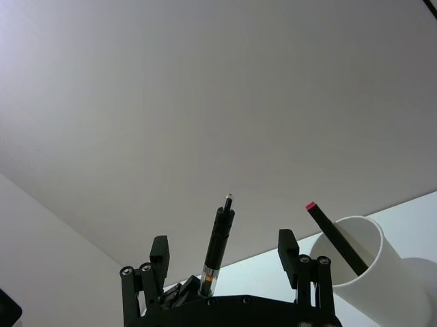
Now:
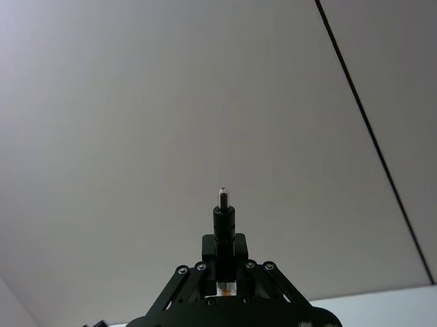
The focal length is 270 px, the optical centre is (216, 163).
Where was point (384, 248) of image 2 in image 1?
out of view
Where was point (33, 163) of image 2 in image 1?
[94, 153]
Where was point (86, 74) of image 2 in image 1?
[110, 55]
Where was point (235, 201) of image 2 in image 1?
[285, 133]
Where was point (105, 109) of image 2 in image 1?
[137, 82]
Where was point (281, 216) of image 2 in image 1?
[336, 133]
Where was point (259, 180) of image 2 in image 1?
[304, 104]
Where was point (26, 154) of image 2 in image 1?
[86, 147]
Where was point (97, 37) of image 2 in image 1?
[108, 14]
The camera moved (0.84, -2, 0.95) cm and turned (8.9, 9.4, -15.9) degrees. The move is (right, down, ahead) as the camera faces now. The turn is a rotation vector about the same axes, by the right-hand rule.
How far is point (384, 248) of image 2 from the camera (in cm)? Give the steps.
Same point in image 1: out of view, so can't triangulate
Depth by eye: about 36.0 cm
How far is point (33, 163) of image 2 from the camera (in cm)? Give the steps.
Same point in image 1: (94, 153)
Lens distortion: small
With the camera's turn undone = (94, 153) rotated by (-8.9, -9.4, 15.9) degrees = (39, 153)
Parallax in y = 153 - 163 = -10 px
Pixels from centre = 153 - 163 = -10 px
Depth = (focal length * move down - pixels from centre * move ahead) / parallax = (270 * (-2) - (-10) * 0.95) / (-10) = (-540 - (-9.5)) / (-10) = -530.5 / (-10) = 53.0 cm
